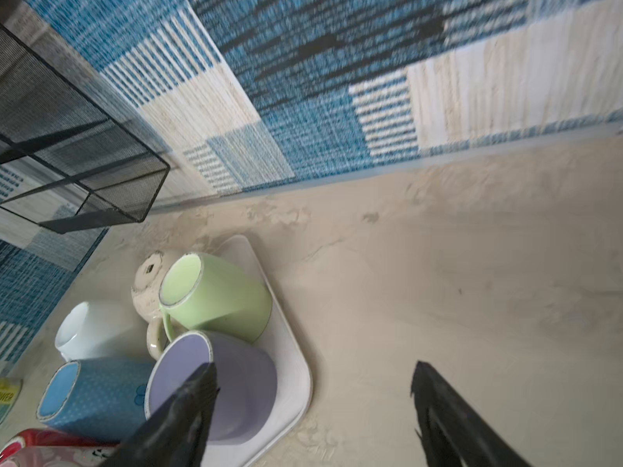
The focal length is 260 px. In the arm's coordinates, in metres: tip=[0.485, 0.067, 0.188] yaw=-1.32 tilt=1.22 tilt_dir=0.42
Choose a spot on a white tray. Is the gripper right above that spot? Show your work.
White tray: pixel (277, 341)
Going straight down, the gripper lands at: (407, 433)
Error right in the picture ≈ -0.130 m
Error up in the picture ≈ 0.086 m
Picture right, in the arm's axes = (cos(yaw), sin(yaw)) = (cos(-1.32), sin(-1.32)) = (0.248, -0.969)
Picture up, in the arm's axes = (-sin(yaw), cos(yaw)) = (0.969, 0.248)
Move = error right · picture right + error up · picture up = -0.130 · (0.248, -0.969) + 0.086 · (0.969, 0.248) = (0.051, 0.147) m
New position = tip + move = (0.485, 0.067) + (0.051, 0.147) = (0.536, 0.214) m
Length of the move = √(0.051² + 0.147²) = 0.156 m
Lined up (within 0.02 m)? 0.156 ≥ 0.02, so no
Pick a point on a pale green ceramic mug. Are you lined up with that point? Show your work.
Pale green ceramic mug: pixel (212, 297)
Going straight down, the gripper lands at: (407, 433)
Error right in the picture ≈ -0.151 m
Error up in the picture ≈ 0.101 m
Picture right, in the arm's axes = (cos(yaw), sin(yaw)) = (cos(-1.32), sin(-1.32)) = (0.248, -0.969)
Picture up, in the arm's axes = (-sin(yaw), cos(yaw)) = (0.969, 0.248)
Move = error right · picture right + error up · picture up = -0.151 · (0.248, -0.969) + 0.101 · (0.969, 0.248) = (0.060, 0.171) m
New position = tip + move = (0.485, 0.067) + (0.060, 0.171) = (0.545, 0.238) m
Length of the move = √(0.060² + 0.171²) = 0.181 m
Lined up (within 0.02 m)? 0.181 ≥ 0.02, so no
